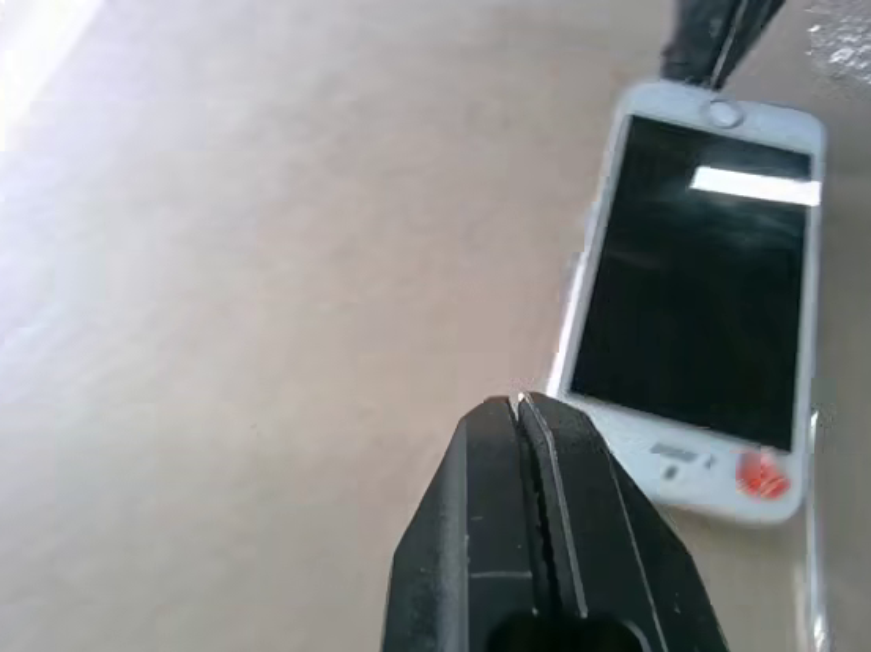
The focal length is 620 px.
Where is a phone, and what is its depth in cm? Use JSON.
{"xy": [730, 200], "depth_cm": 16.9}
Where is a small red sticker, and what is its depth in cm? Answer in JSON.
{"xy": [761, 476], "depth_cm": 13.7}
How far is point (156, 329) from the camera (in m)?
0.161
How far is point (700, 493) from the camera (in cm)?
13.5
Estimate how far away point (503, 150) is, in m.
0.199
